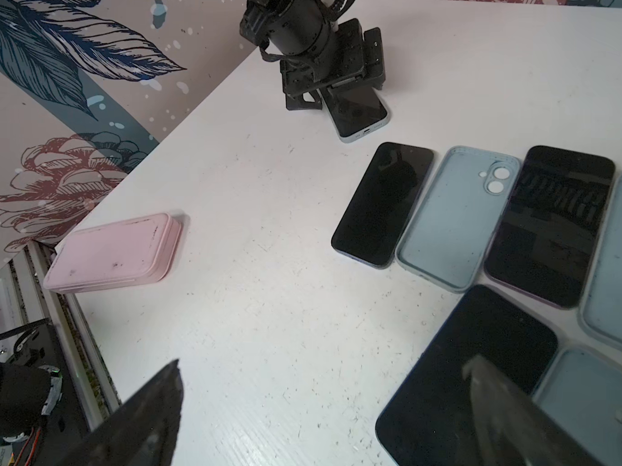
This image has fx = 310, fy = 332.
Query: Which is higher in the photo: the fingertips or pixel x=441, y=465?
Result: The fingertips.
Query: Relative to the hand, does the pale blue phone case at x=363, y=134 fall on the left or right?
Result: Right.
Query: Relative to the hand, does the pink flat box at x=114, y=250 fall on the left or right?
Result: Left.
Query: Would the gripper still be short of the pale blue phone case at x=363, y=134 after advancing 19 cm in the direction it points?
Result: Yes.
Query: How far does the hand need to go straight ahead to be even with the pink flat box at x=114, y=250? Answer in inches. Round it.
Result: 11 in.
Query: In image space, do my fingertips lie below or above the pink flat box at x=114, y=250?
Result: Below.
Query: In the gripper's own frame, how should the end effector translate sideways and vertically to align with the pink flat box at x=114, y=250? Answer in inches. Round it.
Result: Left by 12 in / down by 6 in.
